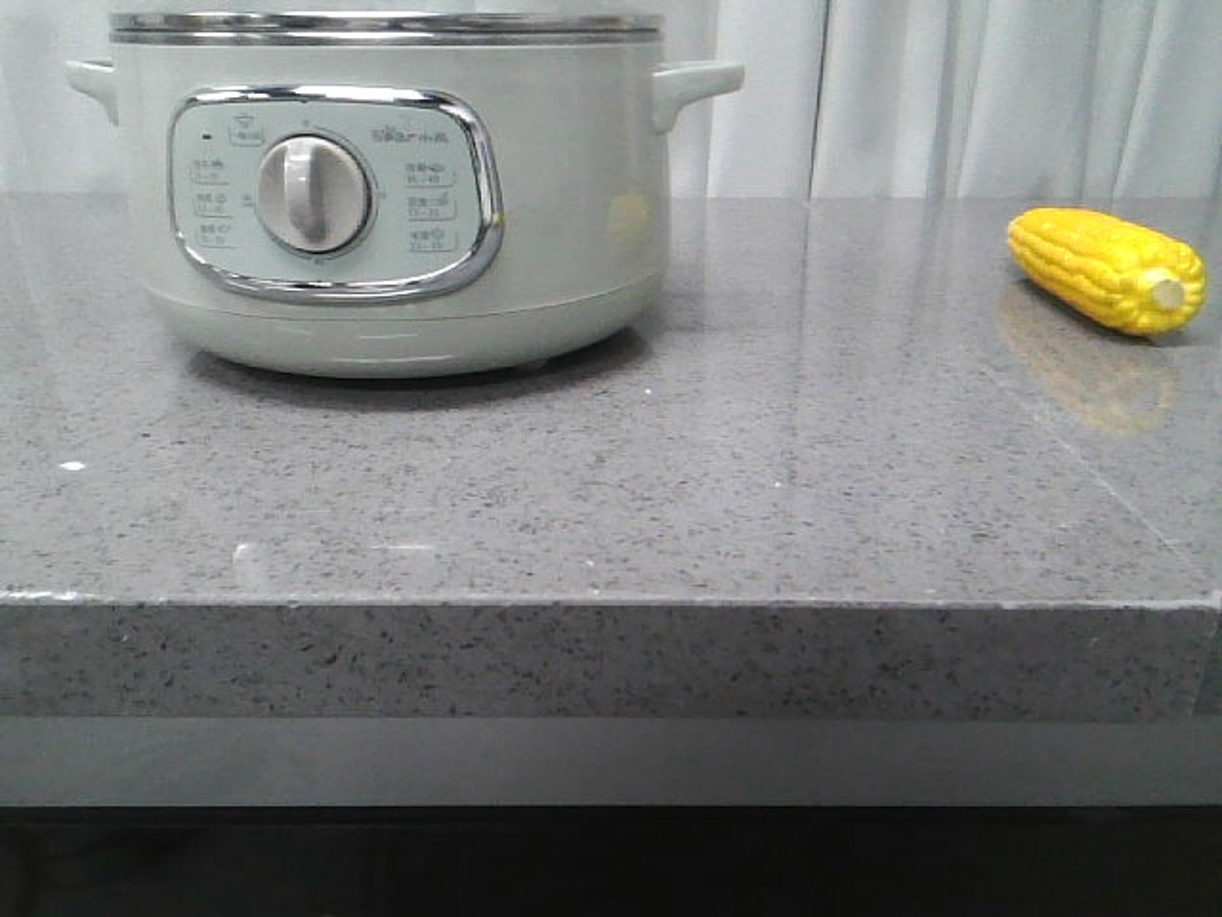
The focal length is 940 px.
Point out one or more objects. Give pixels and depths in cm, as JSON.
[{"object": "yellow corn cob", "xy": [1121, 276], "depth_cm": 43.2}, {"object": "white curtain", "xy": [831, 100], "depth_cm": 80.1}, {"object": "pale green electric cooking pot", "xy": [348, 195], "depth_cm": 32.4}]
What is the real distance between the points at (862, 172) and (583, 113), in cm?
54.0
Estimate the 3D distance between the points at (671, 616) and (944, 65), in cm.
73.6
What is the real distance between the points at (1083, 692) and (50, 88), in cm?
89.8
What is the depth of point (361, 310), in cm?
34.8
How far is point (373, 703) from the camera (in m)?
0.263
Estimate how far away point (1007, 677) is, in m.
0.258
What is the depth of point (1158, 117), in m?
0.803
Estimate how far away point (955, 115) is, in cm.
83.7
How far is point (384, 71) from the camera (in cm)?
32.2
